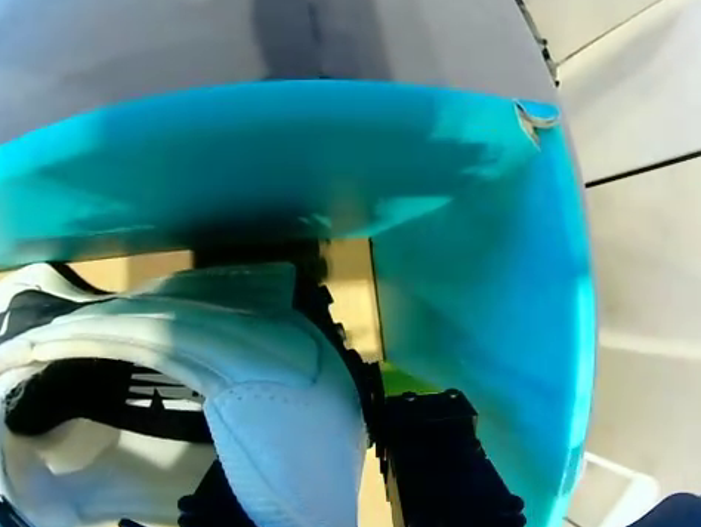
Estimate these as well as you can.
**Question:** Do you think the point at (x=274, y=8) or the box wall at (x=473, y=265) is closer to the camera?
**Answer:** The box wall at (x=473, y=265).

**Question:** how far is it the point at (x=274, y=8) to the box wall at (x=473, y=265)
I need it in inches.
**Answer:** 9.4 in.

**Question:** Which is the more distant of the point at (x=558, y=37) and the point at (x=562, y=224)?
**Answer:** The point at (x=558, y=37).

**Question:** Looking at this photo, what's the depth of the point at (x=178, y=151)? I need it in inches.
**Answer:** 1.8 in.

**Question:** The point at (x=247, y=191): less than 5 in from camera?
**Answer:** Yes.

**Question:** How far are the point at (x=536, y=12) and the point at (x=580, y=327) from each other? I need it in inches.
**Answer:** 79.4 in.

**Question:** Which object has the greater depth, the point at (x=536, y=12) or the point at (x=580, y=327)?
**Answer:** The point at (x=536, y=12).

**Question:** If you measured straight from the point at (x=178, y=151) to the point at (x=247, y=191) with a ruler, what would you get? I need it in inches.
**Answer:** 1.1 in.

